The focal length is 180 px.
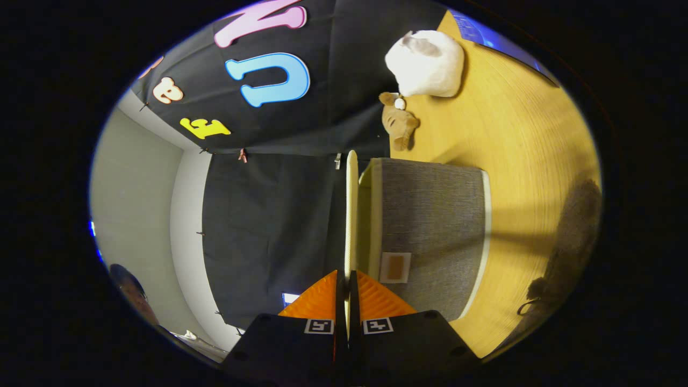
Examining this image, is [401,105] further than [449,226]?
Yes

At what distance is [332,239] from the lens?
41.39 inches

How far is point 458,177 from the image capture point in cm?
18.7

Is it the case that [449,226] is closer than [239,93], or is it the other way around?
[449,226]

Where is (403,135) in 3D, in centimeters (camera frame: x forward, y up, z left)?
(43.0, 20.2, -14.9)

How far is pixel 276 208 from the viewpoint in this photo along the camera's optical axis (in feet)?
3.560

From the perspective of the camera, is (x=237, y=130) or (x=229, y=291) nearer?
(x=237, y=130)

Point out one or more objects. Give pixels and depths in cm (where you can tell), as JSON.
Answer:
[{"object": "grey fabric box", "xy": [430, 215], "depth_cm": 17.8}, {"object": "dark shoe", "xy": [572, 242]}, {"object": "small brown plush toy", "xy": [398, 121], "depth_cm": 42.8}, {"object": "white plush toy", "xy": [425, 63]}, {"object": "blue-lit screen", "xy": [495, 37]}, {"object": "wooden table", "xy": [526, 150]}]

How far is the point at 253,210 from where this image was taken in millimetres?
1093

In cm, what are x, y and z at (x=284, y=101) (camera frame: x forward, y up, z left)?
(60.9, 48.9, 27.7)

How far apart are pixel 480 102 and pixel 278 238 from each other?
1.201 metres

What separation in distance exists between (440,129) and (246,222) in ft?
4.087

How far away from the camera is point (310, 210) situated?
107.3 centimetres

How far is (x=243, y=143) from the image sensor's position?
1039 millimetres

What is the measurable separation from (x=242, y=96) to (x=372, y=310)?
0.857m

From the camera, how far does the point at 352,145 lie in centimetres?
100.6

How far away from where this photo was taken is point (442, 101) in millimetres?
277

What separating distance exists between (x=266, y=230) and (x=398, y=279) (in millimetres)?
1092
